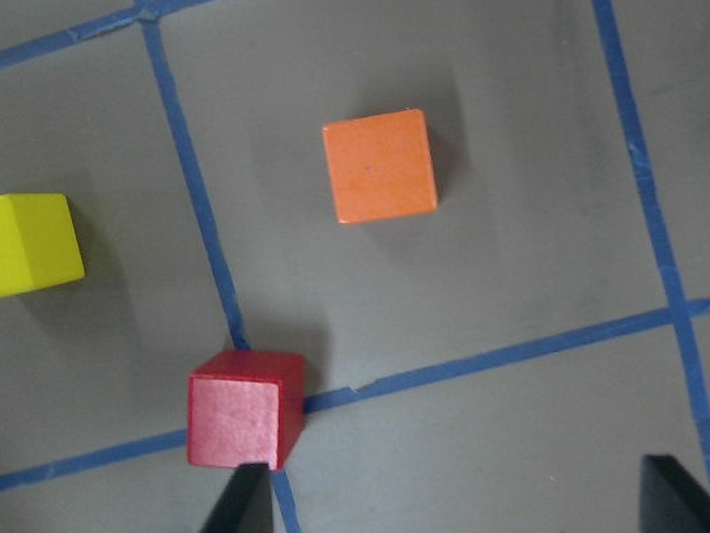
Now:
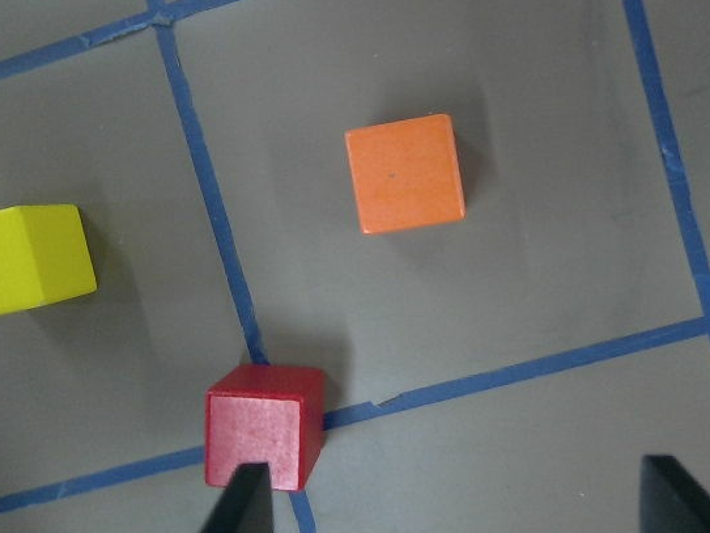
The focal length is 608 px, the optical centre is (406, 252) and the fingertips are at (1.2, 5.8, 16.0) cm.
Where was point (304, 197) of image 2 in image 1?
[284, 188]
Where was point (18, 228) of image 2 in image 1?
[8, 216]
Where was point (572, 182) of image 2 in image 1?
[542, 176]
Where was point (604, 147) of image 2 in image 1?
[574, 143]
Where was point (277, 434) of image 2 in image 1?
[257, 415]
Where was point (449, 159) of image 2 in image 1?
[422, 152]
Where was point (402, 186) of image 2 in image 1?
[376, 178]
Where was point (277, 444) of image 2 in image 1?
[257, 425]
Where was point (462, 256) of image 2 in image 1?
[436, 246]
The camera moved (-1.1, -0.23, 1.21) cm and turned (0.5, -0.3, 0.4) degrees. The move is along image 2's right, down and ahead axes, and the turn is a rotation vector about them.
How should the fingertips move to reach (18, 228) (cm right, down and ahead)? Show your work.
Same point in image 1: (8, 216)
Lens distortion: small
Corrected for the turn = (8, 216) rotated by (-0.5, 0.3, -0.4) degrees = (12, 224)
Disparity in x = 12 − 18 = -6 px, too small to triangulate
Depth ≈ 29.1 cm
Right of the camera = (x − centre x) × depth ÷ focal length = (18 − 406) × 29.1 ÷ 608 = -18.6 cm
Down from the camera = (y − centre y) × depth ÷ focal length = (228 − 252) × 29.1 ÷ 608 = -1.1 cm
Offset = (right, down, depth) − fingertips = (-18.6, -1.1, 29.1) − (1.2, 5.8, 16.0) = (-19.8, -6.9, 13.1) cm
Between the fingers? no
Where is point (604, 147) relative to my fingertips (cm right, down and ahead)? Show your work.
Same point in image 1: (574, 143)
Lens distortion: small
Corrected for the turn = (574, 143) rotated by (-0.5, 0.3, -0.4) degrees = (576, 147)
Disparity in x = 576 − 604 = -28 px
Pixels from centre = 576 − 406 = 170 px
Depth = (focal length × move right − pixels from centre × move ahead) ÷ disparity = (608 × (-1.1) − 170 × 1.21) ÷ (-28) = (-668.8 − 205.7) ÷ (-28) = -874.5 ÷ (-28) = 31.2 cm
Right of the camera = (x − centre x) × depth ÷ focal length = (604 − 406) × 31.2 ÷ 608 = 10.2 cm
Down from the camera = (y − centre y) × depth ÷ focal length = (147 − 252) × 31.2 ÷ 608 = -5.4 cm
Offset = (right, down, depth) − fingertips = (10.2, -5.4, 31.2) − (1.2, 5.8, 16.0) = (9.0, -11.2, 15.2) cm
Between the fingers? no
